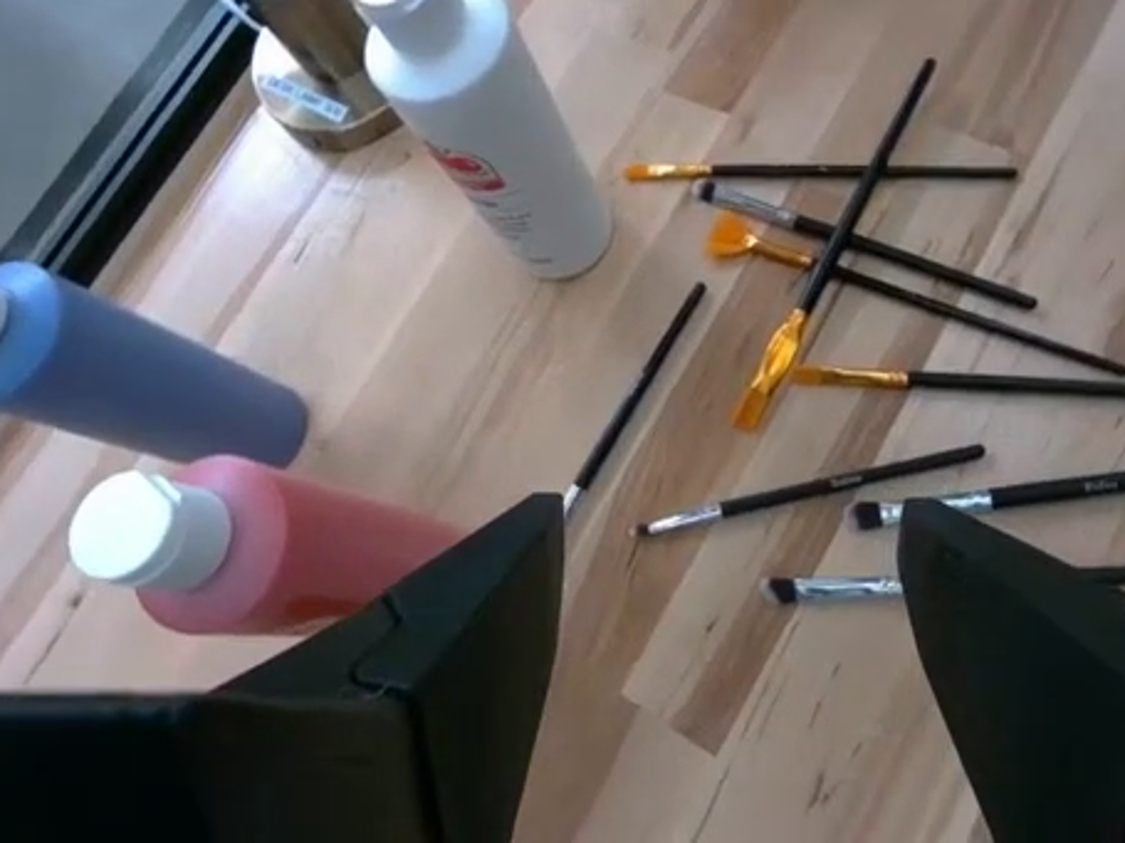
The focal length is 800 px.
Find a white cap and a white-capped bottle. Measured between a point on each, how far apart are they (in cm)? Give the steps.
White cap: pixel (152, 522), depth ≈ 18.9 cm
White-capped bottle: pixel (448, 63), depth ≈ 24.5 cm
Gap in the image plane ≈ 14.5 cm
Depth gap = 24.5 - 18.9 = 5.6 cm
Straight-line distance = √(gap in the image plane² + depth gap²) = √(14.5² + 5.6²) = 15.5 cm
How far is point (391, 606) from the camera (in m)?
0.074
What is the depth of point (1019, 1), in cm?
36.3
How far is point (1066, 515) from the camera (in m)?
0.298
